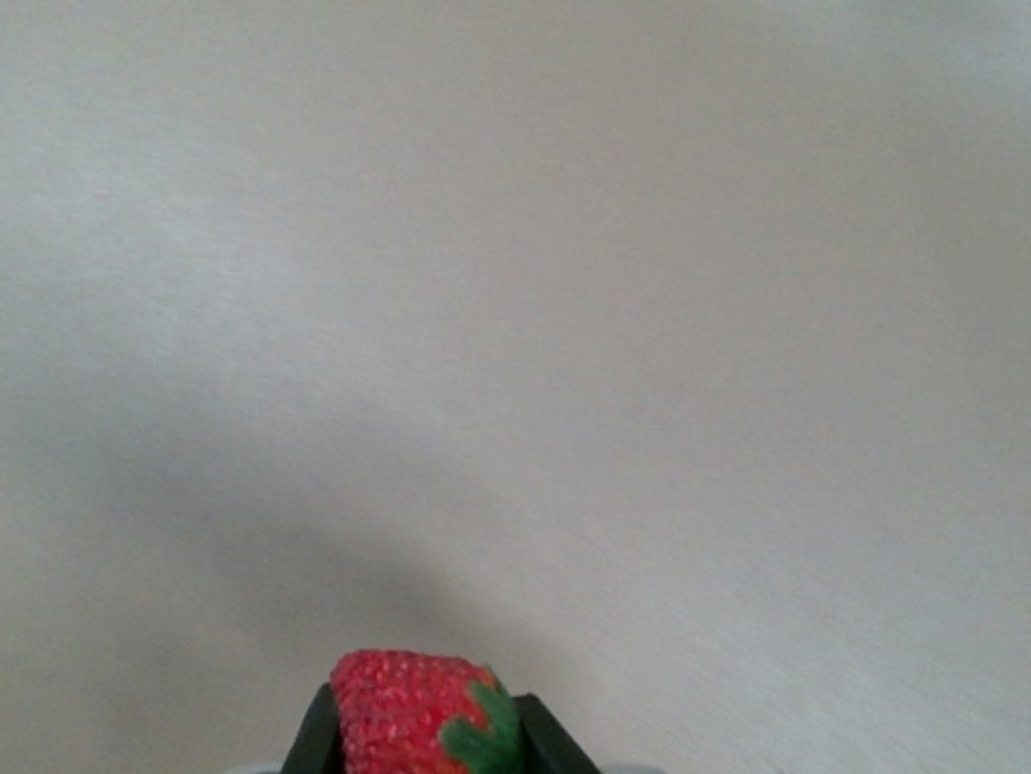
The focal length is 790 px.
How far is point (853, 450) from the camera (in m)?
0.23
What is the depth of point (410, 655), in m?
0.14
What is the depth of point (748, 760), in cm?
22.0
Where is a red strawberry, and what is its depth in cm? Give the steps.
Position in the image: (428, 722)
Edge pixels: (343, 746), (519, 746)
Size in pixels = 519 − 343 = 176 px
True size ≈ 3.0 cm
Distance = focal length × true size / size in pixels = 790 × 3.0 / 176 = 13.5 cm
